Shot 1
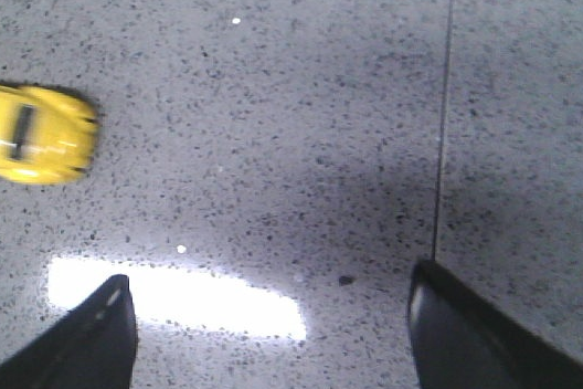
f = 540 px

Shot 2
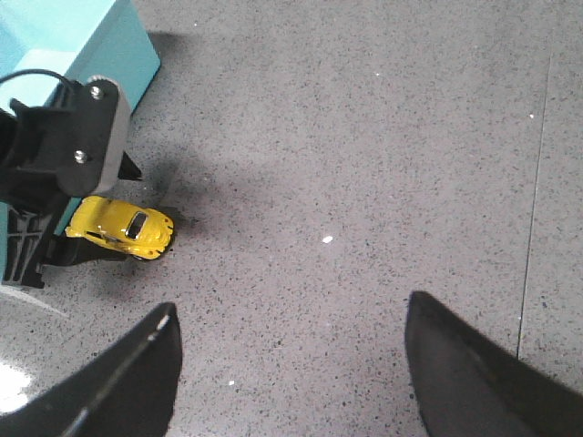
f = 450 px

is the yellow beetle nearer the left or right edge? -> left
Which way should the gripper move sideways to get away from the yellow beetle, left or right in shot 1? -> right
